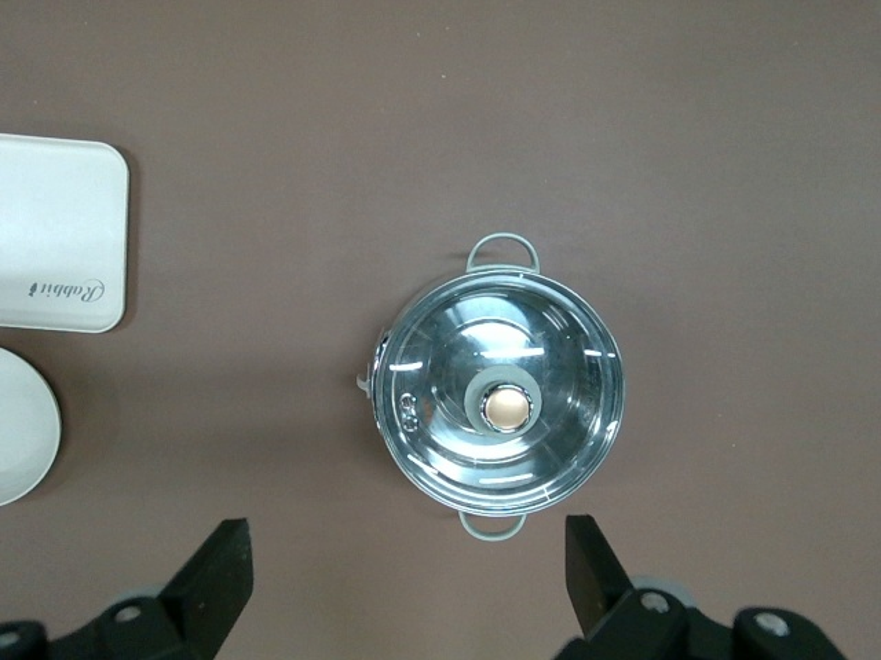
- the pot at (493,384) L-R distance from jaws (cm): right: 5.8
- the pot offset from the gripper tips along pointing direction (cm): 30.9
